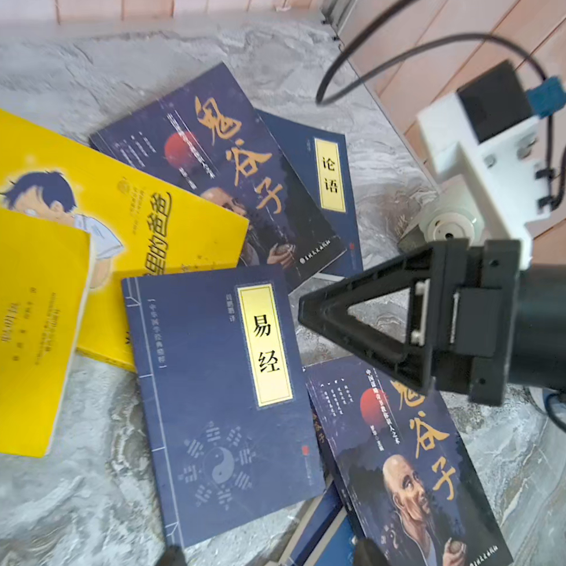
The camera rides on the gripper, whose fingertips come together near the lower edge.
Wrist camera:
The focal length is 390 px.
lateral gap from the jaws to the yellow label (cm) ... left: 0.3
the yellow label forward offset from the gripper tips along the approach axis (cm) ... 22.1
